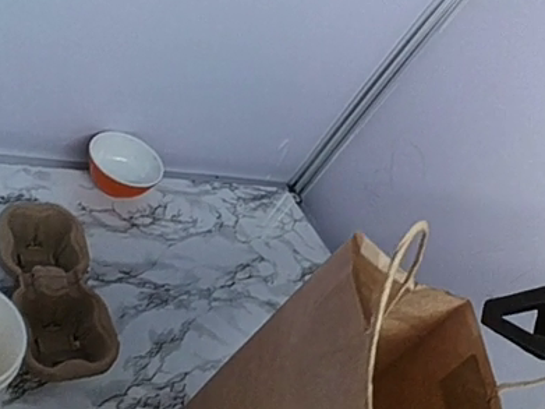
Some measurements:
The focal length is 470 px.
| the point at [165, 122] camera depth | 73.9 cm |
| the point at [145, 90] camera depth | 67.5 cm |
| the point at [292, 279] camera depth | 76.8 cm |
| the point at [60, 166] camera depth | 65.9 cm |
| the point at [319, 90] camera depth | 86.1 cm |
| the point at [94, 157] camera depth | 65.2 cm |
